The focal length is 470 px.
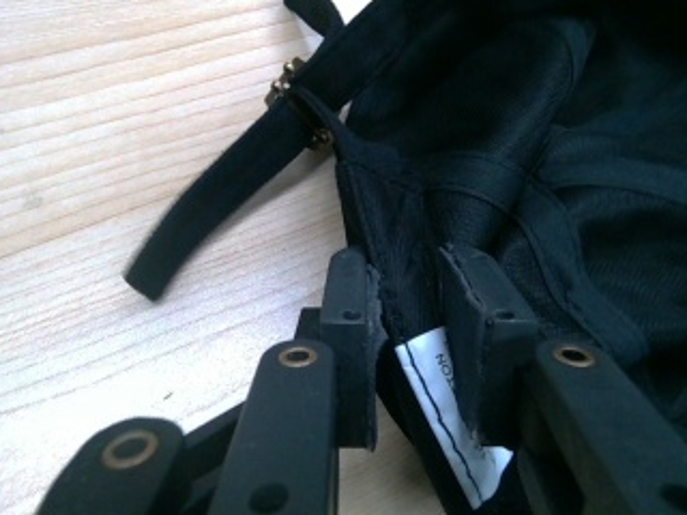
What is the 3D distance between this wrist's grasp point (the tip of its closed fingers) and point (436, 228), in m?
0.019

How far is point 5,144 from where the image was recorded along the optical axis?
15.2 centimetres

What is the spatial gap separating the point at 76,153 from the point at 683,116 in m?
0.214

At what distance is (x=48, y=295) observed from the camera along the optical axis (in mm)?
134

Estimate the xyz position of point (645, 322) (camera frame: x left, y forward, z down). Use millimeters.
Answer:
(-85, 127, 18)

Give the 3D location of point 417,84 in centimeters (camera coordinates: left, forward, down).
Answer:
(-2.6, 16.3, -6.1)

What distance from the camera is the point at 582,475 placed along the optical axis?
0.177ft

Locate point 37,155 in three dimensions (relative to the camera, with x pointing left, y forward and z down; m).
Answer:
(0.098, 0.152, -0.033)

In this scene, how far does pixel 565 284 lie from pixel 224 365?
9.6 centimetres

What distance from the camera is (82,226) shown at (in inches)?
5.65

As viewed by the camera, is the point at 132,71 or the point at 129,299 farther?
the point at 132,71

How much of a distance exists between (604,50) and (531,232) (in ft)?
0.321

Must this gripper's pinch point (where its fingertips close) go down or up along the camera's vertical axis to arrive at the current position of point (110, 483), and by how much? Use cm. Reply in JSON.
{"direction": "down", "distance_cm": 1.8}

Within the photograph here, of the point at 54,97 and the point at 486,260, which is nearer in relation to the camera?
the point at 486,260

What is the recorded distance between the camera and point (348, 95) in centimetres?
14.7

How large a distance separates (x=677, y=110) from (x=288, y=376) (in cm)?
18.0

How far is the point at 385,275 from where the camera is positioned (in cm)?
9.9

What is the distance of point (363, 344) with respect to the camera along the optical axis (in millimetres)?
76

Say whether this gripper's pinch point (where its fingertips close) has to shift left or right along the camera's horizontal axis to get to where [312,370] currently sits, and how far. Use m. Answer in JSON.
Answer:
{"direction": "left", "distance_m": 0.018}

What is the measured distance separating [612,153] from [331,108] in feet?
0.315

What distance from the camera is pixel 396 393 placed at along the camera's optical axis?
94 millimetres

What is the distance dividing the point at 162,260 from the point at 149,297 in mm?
11

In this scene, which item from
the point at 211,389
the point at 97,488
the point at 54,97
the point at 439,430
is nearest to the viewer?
the point at 97,488

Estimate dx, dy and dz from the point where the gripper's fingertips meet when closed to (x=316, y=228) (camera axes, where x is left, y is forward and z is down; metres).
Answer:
(0.022, 0.039, -0.017)

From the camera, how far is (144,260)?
0.451ft

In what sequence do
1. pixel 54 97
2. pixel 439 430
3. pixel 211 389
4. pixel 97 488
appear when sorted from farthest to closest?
1. pixel 54 97
2. pixel 211 389
3. pixel 439 430
4. pixel 97 488

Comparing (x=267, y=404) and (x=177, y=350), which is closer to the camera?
(x=267, y=404)
